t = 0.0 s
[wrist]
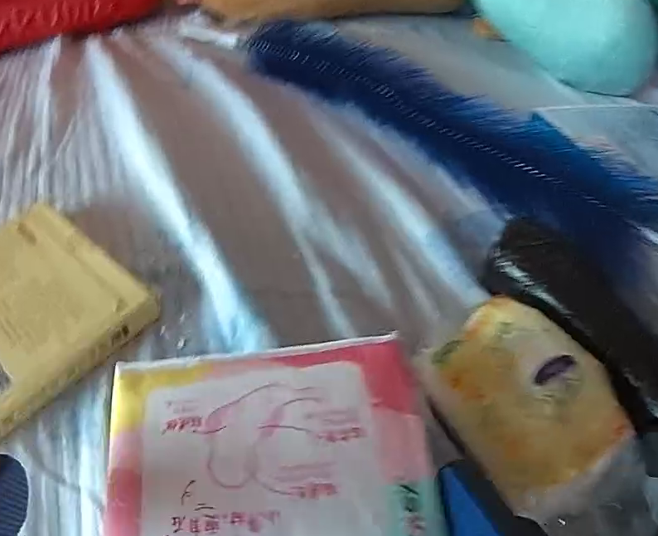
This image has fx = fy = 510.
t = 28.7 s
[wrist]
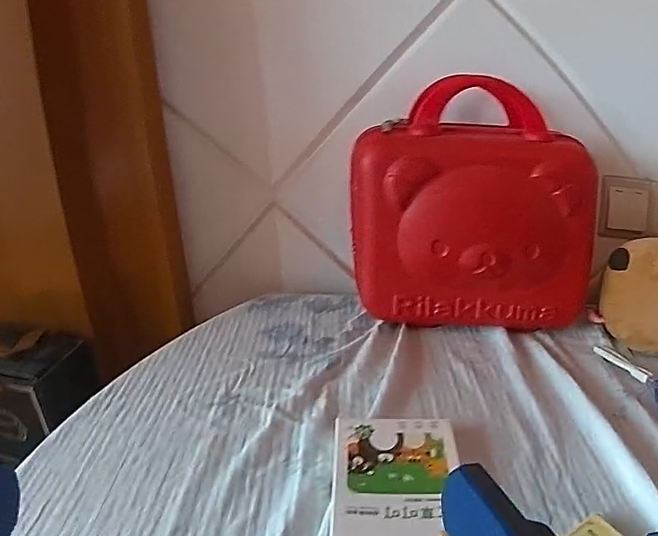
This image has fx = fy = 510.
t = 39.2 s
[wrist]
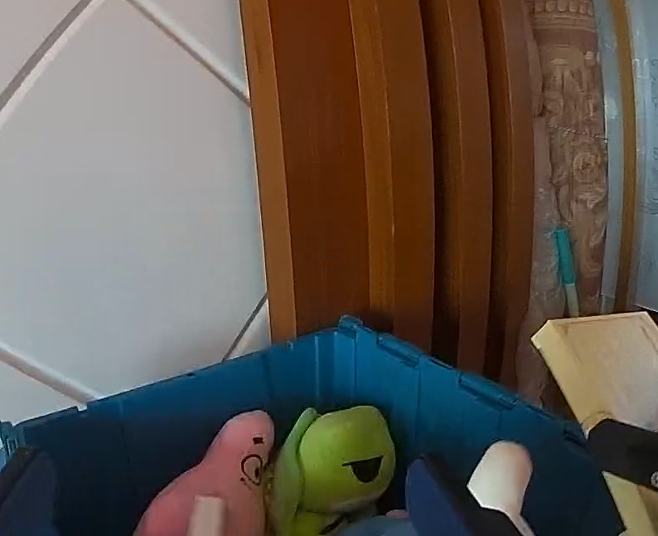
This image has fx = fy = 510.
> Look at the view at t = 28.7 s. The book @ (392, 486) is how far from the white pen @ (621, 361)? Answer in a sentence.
I'd say 13.5 inches.
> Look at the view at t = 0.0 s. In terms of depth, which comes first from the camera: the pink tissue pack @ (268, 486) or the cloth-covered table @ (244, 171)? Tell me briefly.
Should be the pink tissue pack.
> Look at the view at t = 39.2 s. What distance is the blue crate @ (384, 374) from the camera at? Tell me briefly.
Maybe 21.3 inches.
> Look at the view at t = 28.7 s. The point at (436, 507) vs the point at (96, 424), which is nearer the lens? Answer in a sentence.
The point at (436, 507) is the nearer one.
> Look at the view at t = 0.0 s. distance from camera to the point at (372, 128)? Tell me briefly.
Around 11.9 inches.
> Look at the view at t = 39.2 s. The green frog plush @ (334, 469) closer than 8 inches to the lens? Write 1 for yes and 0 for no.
0
